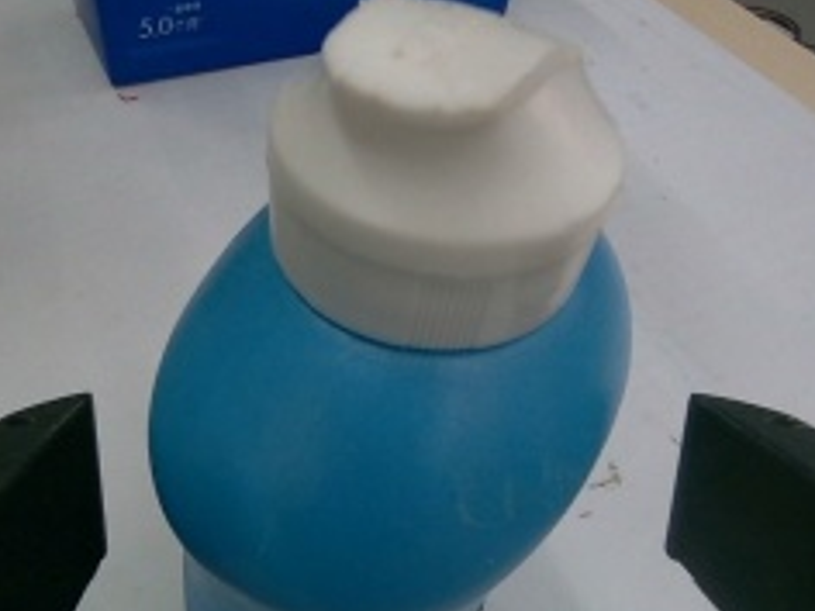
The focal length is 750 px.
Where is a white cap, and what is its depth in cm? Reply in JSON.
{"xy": [447, 157], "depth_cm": 5.7}
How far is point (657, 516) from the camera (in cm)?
25.9
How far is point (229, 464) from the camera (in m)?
0.075
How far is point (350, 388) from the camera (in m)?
0.071
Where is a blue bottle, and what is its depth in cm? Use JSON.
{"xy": [388, 447], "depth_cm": 7.0}
